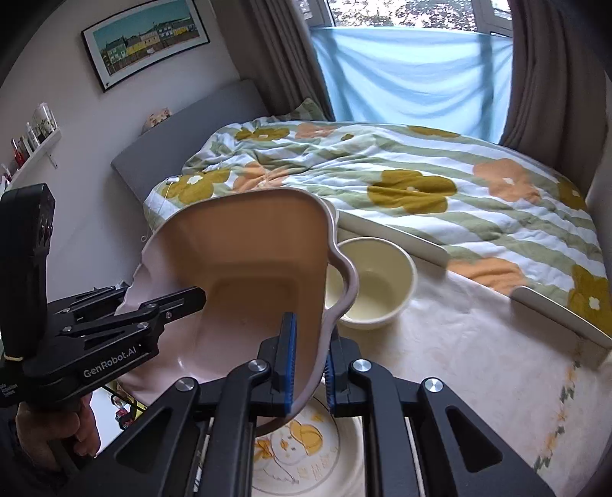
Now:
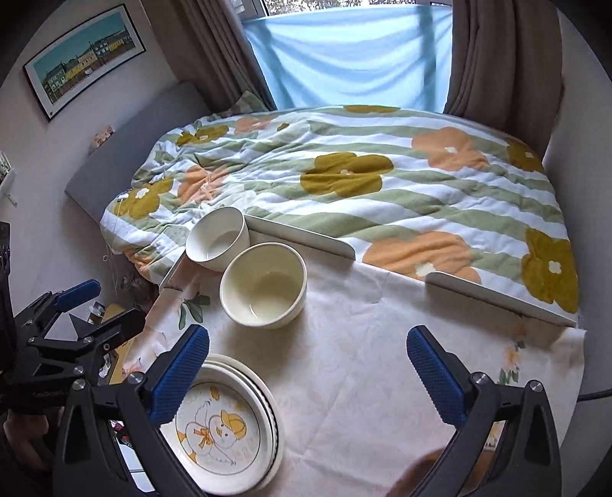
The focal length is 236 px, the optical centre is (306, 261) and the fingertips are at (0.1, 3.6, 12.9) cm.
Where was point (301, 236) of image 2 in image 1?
[397, 239]
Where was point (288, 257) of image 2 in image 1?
[393, 256]
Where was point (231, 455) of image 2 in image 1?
[294, 472]
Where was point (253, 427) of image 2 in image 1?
[332, 442]
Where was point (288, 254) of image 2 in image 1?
[394, 254]
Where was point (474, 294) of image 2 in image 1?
[548, 313]
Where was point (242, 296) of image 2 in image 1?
[332, 291]
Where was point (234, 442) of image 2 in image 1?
[303, 457]
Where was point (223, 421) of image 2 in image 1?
[292, 432]
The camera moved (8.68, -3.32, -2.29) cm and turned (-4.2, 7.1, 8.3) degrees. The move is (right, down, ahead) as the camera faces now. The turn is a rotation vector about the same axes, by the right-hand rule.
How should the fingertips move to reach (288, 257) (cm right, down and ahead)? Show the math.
In image 1: (393, 256)
Lens distortion: small
With the camera's turn undone = (393, 256) rotated by (4.2, -7.1, -8.3) degrees = (359, 229)
Disparity in x = 359 - 288 = 71 px
Pixels from centre = 359 - 306 = 53 px
Depth = (focal length × move right - pixels from centre × move ahead) / disparity = (236 × 8.68 - 53 × (-2.29)) / 71 = (2048.48 - (-121.37)) / 71 = 2169.85 / 71 = 30.6 cm
Right of the camera = (x - centre x) × depth / focal length = (288 - 306) × 30.6 / 236 = -2.3 cm
Down from the camera = (y - centre y) × depth / focal length = (257 - 261) × 30.6 / 236 = -0.5 cm
Offset = (right, down, depth) - fingertips = (-2.3, -0.5, 30.6) - (0.1, 3.6, 12.9) = (-2.4, -4.1, 17.7) cm
Between the fingers? no
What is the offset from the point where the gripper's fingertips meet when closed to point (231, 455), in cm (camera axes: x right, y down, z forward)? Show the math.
In image 1: (294, 472)
Lens distortion: too large to triangulate
Depth by eye ≈ 20.0 cm
Right of the camera ≈ -9.1 cm
Down from the camera ≈ 23.3 cm
Offset = (right, down, depth) - fingertips = (-9.1, 23.3, 20.0) - (0.1, 3.6, 12.9) = (-9.2, 19.7, 7.1) cm
Between the fingers? no
